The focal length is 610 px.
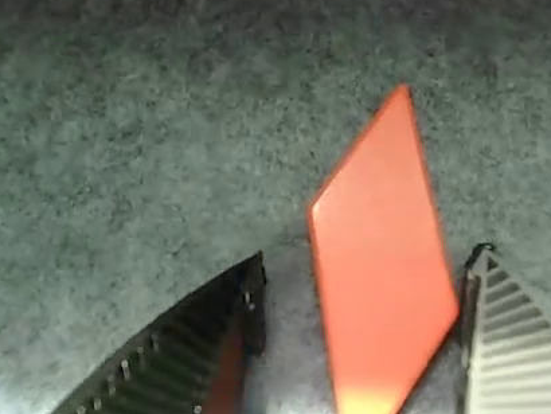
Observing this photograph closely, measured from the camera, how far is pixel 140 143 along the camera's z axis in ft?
0.388

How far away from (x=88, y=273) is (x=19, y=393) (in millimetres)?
23

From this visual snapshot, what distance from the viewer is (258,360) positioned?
10.7 centimetres

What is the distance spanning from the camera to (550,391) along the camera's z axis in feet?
0.271

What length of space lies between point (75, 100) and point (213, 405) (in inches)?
2.61

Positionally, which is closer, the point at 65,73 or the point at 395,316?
the point at 395,316

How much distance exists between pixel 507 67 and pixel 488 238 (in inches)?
1.36

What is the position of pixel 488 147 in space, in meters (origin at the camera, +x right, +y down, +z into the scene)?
(0.040, -0.011, 0.113)

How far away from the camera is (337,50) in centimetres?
12.0

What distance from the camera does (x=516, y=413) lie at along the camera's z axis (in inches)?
3.17

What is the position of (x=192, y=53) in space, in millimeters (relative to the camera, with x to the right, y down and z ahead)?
(-17, -31, 122)

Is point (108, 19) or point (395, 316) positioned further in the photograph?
point (108, 19)

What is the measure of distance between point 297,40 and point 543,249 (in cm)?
6.2

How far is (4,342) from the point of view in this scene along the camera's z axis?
4.37 inches

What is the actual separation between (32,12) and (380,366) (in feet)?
0.324

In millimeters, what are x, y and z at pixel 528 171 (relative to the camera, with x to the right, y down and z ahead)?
(47, -7, 112)

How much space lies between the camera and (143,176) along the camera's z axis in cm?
11.7

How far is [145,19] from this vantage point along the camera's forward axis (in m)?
0.125

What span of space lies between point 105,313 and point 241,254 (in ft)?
0.086

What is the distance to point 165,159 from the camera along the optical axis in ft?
0.385
